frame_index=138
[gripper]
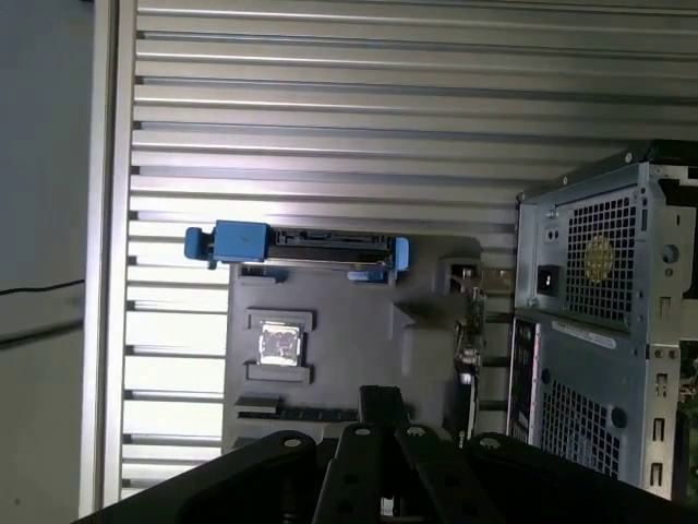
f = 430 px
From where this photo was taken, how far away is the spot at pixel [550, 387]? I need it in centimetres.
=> 30.2
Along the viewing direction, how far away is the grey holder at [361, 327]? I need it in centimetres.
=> 37.2
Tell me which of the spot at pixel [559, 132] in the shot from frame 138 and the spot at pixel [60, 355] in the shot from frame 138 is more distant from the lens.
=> spot at pixel [60, 355] in the shot from frame 138
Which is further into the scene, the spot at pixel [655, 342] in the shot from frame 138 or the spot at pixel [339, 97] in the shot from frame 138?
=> spot at pixel [339, 97] in the shot from frame 138
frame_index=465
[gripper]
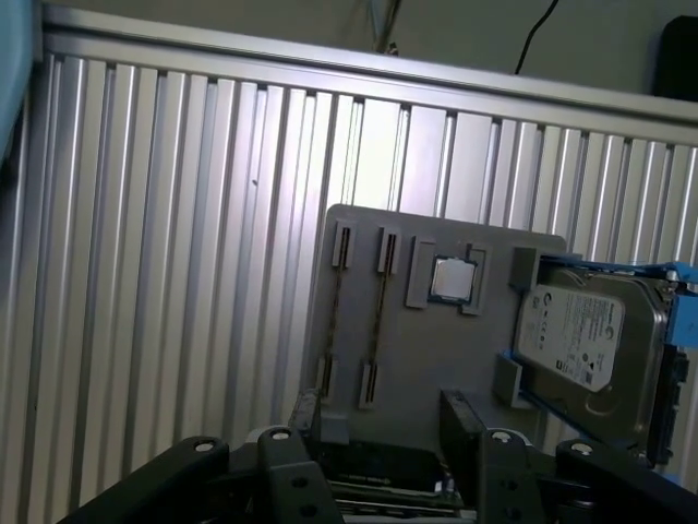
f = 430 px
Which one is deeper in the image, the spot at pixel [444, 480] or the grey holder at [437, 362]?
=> grey holder at [437, 362]
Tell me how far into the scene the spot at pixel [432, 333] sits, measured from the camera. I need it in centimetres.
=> 36.2
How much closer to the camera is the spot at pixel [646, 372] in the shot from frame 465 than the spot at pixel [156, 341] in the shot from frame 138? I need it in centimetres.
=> 15.3
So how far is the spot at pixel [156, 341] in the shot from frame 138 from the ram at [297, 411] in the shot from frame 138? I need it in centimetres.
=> 13.9
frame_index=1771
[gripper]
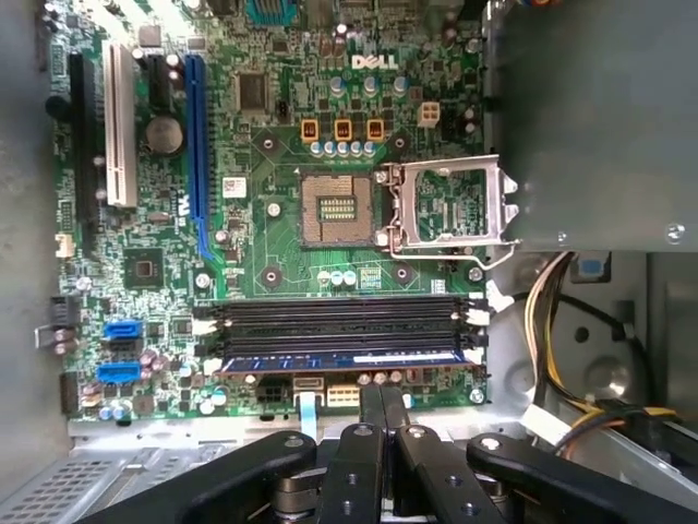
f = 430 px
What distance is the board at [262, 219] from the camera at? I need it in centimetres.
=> 24.5
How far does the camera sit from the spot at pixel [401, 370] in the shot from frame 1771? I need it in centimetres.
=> 24.4
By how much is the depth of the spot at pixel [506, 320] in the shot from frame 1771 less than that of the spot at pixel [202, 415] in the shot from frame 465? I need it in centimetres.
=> 9.7
